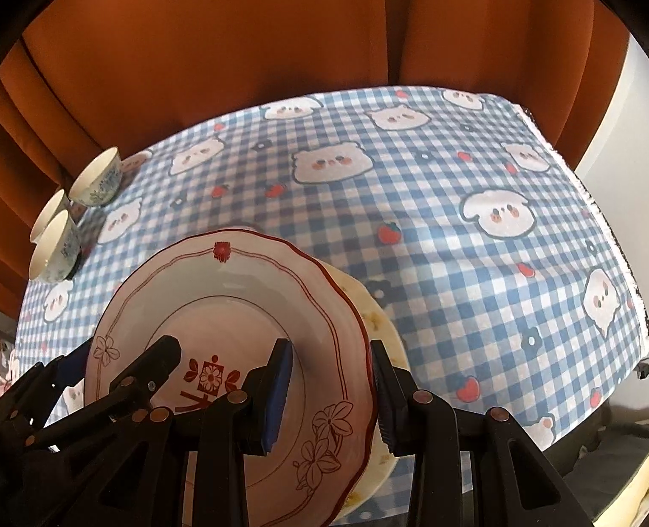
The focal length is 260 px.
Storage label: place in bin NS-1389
Which sits closer to the camera, the spot at x=462, y=220 or the spot at x=221, y=146, in this frame? -> the spot at x=462, y=220
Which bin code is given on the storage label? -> NS-1389
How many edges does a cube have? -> A cube has twelve edges.
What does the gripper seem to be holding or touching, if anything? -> Its jaws are open on either side of the front plate's lower part, but it isn't clear whether they are touching it.
Depth of the checked tablecloth near x=477, y=266 minus depth of the cream plate near x=383, y=330? (Unit: inches) Roughly is fine. Don't use digits. -> two inches
Give an estimate of the distance between the checked tablecloth near x=477, y=266 and the cream plate near x=383, y=330. (Unit: inches) Roughly is fine. Don't use digits. -> five inches
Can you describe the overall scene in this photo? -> A black gripper reaches towards decorated plates in front of a table covered with a blue and white patterned cloth. Three small cups are near the left edge of the table, and an orange-brown curtain or upholstered surface is behind it.
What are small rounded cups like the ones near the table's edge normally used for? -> They are normally used for drinking tea or other beverages.
